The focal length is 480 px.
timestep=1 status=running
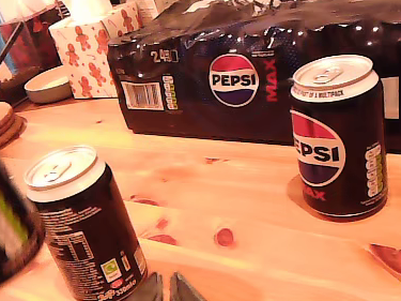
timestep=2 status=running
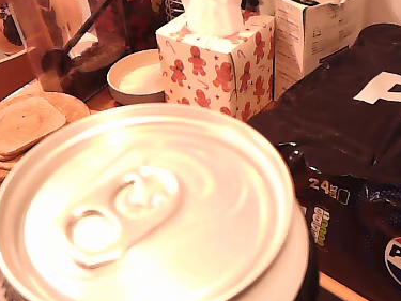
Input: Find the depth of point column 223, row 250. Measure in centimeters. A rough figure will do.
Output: 7 centimetres
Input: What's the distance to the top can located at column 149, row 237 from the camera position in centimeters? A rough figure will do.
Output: 7 centimetres
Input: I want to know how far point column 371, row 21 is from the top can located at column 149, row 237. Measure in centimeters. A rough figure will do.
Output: 62 centimetres
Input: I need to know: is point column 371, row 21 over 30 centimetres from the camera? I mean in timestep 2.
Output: yep
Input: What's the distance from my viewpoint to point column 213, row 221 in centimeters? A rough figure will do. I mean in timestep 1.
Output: 43 centimetres
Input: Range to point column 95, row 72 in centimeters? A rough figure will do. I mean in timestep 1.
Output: 78 centimetres
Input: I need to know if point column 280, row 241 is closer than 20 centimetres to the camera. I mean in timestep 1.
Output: nope
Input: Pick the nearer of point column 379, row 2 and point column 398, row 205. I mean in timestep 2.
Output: point column 398, row 205
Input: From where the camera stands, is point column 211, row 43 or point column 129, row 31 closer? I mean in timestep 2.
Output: point column 211, row 43
